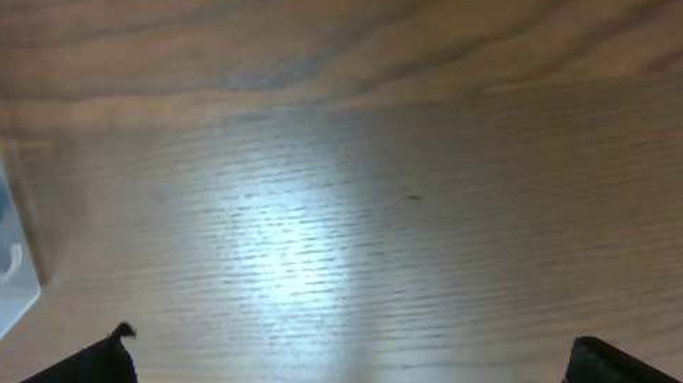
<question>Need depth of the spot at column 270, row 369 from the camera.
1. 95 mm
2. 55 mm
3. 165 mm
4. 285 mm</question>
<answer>4</answer>
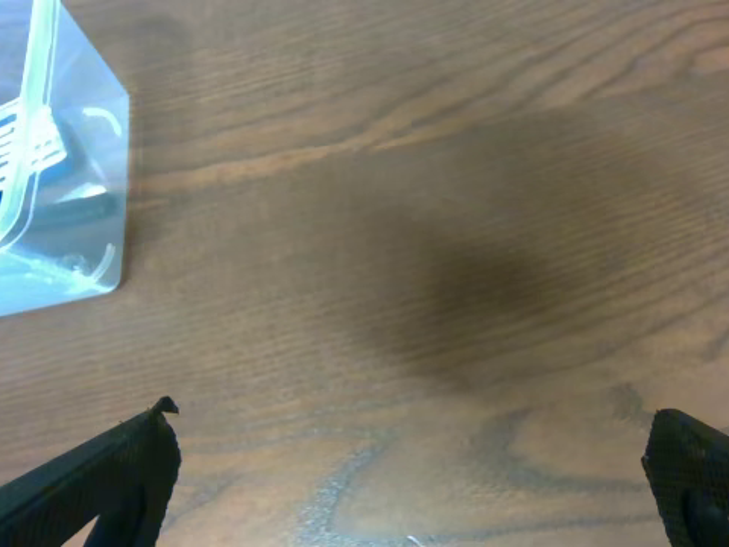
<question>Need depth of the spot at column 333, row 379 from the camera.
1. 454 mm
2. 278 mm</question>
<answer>2</answer>
